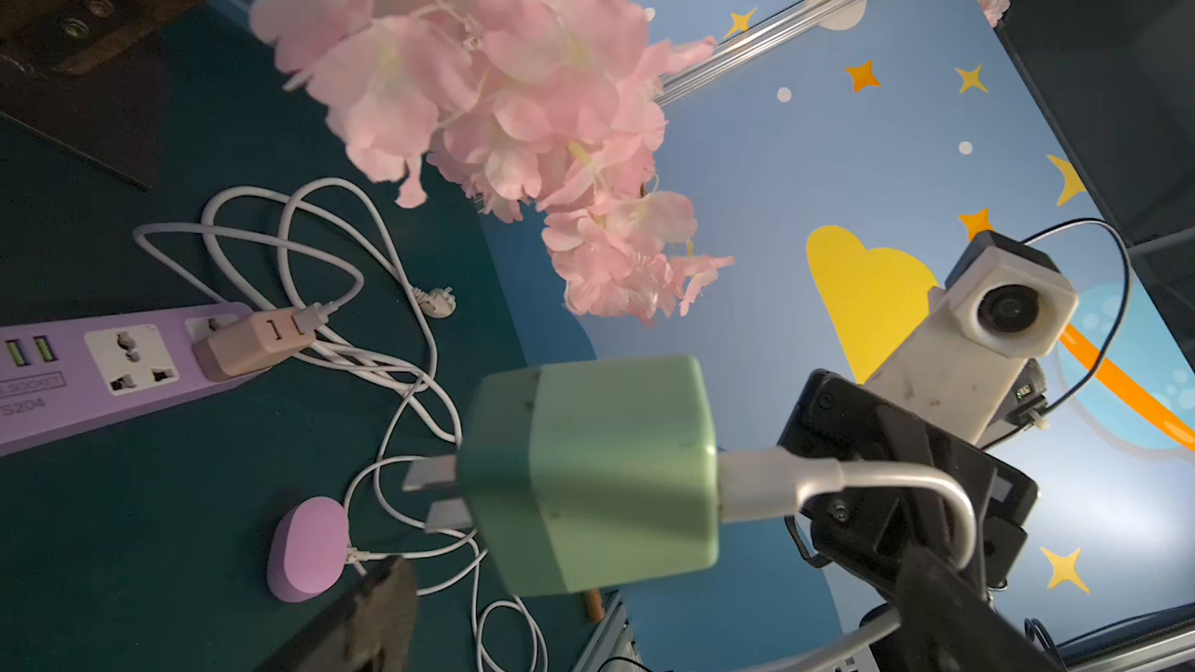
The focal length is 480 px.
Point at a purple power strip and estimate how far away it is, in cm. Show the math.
Location: (109, 376)
Edges: (106, 316), (119, 420)
Span in pixels = √((119 - 106)² + (420 - 316)²) = 105 px
True span ≈ 5.4 cm
Depth = focal length · true span / span in pixels = 480 · 5.4 / 105 = 24.7 cm
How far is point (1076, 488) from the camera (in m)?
0.688
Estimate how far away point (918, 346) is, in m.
0.217
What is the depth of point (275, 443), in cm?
34.2
